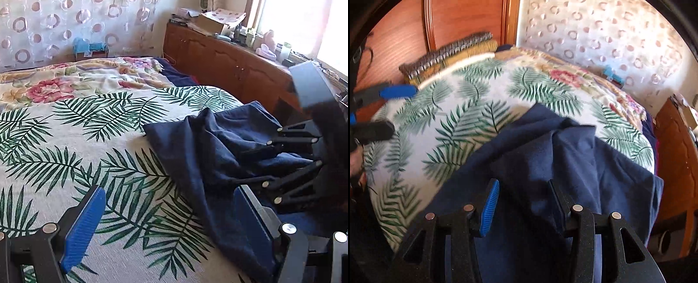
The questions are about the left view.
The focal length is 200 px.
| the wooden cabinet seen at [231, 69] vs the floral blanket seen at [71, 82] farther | the wooden cabinet |
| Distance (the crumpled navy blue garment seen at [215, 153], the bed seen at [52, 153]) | 0.208 metres |
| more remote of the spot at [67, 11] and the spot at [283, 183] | the spot at [67, 11] |
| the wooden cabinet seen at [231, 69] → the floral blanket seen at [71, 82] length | 1.177 metres |
